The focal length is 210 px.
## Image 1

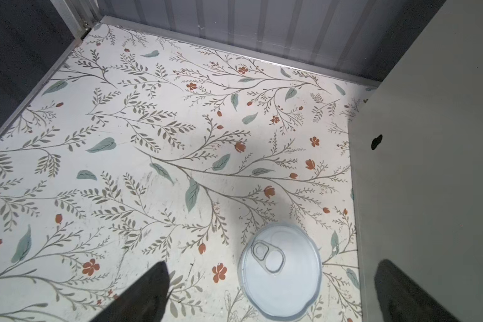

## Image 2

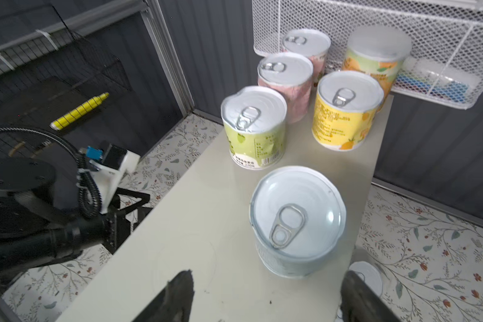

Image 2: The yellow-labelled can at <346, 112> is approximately 7.0 cm in width.
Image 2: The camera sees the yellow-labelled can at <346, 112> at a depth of 22.7 cm.
